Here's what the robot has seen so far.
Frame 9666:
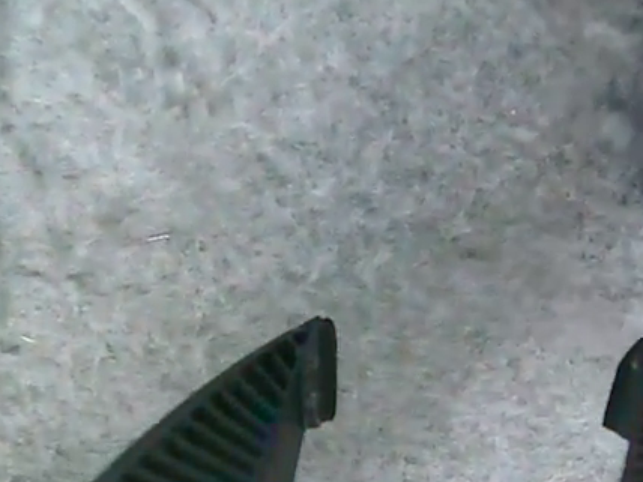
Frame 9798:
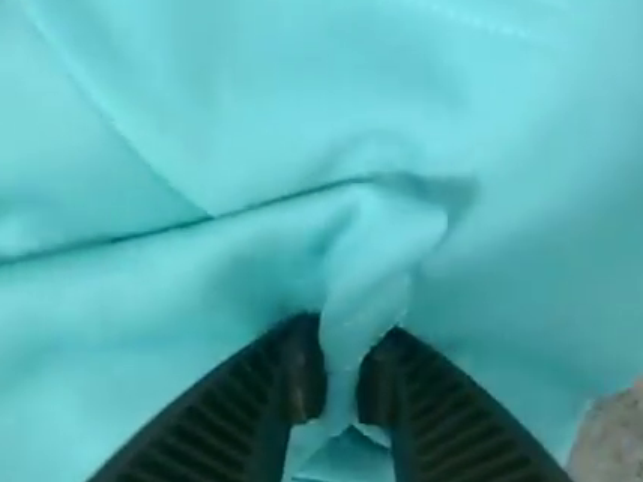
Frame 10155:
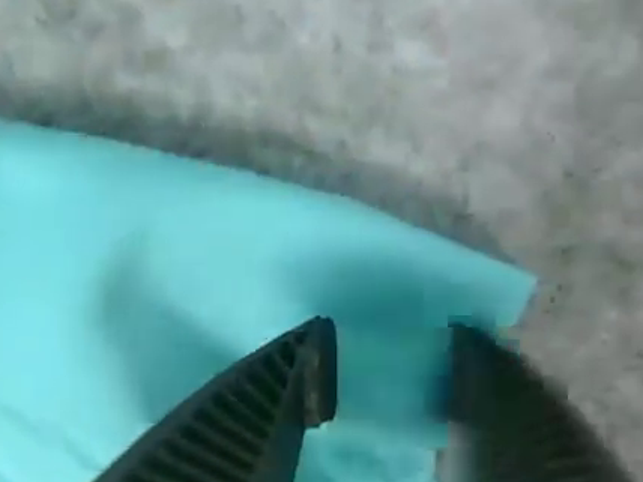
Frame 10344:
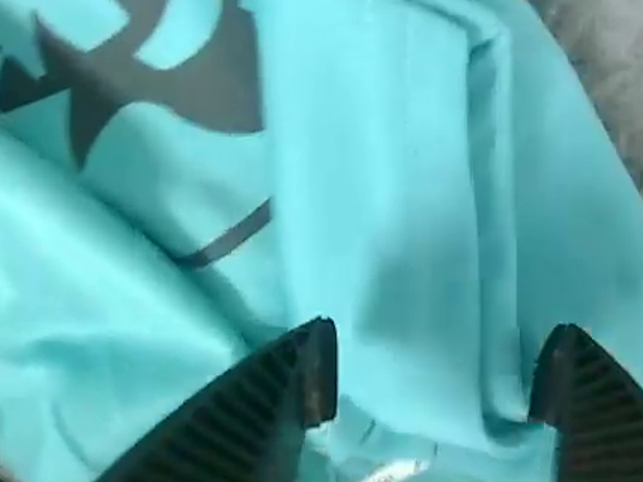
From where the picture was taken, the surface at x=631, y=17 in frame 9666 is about 17.1 cm away.
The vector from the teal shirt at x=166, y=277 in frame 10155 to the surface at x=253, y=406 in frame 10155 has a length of 3.6 cm.
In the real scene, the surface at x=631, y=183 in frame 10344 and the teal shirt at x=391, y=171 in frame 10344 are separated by 5.2 cm, point to point.
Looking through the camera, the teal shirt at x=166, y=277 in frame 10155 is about 13.1 cm away.
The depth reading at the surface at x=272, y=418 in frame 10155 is 10.5 cm.
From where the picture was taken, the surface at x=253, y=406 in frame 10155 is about 10.7 cm away.
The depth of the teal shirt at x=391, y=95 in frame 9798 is 12.2 cm.
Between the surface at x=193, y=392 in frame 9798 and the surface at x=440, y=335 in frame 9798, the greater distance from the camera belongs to the surface at x=440, y=335 in frame 9798.
